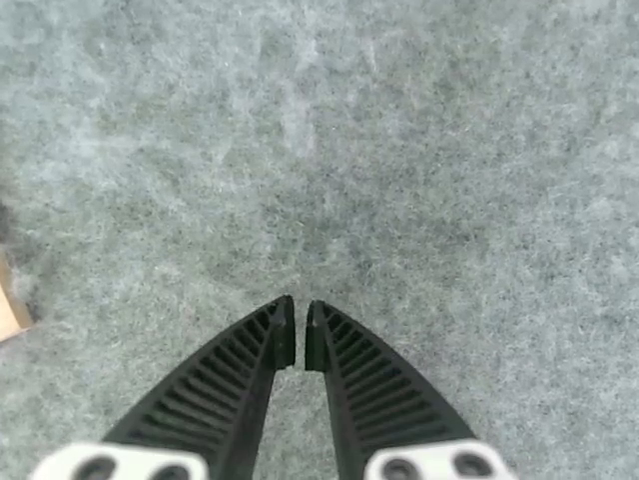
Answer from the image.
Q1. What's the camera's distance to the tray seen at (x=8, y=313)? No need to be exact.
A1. 14 centimeters

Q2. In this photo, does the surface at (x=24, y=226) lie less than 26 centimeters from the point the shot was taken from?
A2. yes

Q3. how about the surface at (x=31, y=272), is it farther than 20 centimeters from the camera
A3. no

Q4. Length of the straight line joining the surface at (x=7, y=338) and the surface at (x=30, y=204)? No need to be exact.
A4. 4 centimeters

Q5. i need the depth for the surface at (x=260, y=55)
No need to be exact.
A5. 16 centimeters

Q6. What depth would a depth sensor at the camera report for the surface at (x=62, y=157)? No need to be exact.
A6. 15 centimeters

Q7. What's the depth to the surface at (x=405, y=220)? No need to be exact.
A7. 16 centimeters

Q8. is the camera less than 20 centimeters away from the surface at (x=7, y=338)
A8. yes

